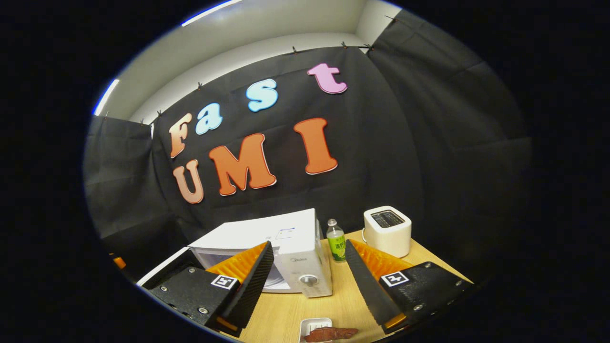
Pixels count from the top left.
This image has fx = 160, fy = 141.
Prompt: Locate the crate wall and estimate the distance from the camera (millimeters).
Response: crate wall not visible

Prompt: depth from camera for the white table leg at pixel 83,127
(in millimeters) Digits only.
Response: no white table leg in this image

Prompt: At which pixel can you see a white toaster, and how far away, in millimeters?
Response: 387,230, 386mm

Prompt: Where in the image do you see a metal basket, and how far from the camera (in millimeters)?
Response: not found

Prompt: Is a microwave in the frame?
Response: yes

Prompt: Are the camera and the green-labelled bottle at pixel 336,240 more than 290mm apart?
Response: yes

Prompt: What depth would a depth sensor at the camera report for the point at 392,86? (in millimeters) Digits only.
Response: 671

